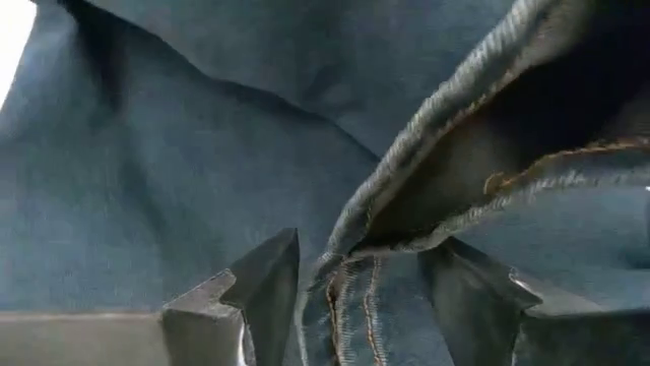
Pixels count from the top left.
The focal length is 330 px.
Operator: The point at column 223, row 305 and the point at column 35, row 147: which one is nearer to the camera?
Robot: the point at column 223, row 305
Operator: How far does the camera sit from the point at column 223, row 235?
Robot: 147 millimeters
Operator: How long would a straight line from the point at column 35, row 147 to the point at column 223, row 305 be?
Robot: 142 millimeters
